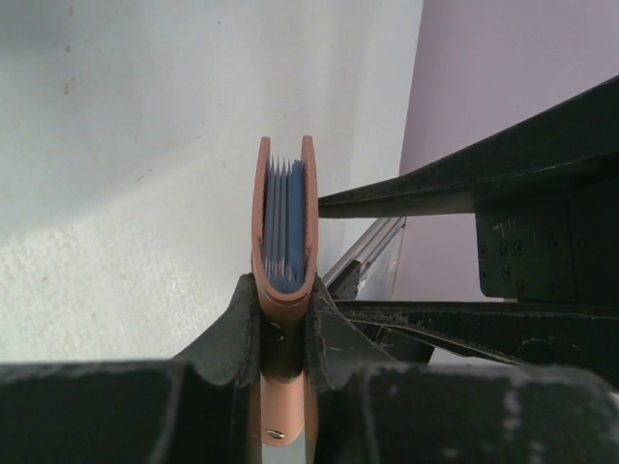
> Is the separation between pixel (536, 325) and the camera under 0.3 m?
Yes.
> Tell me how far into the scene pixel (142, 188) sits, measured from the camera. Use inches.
9.1 in.
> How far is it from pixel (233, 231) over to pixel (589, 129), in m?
0.247 m.
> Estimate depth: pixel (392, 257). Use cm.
76.2 cm.
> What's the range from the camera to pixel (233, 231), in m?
0.320 m.
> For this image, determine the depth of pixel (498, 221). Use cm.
16.9 cm.
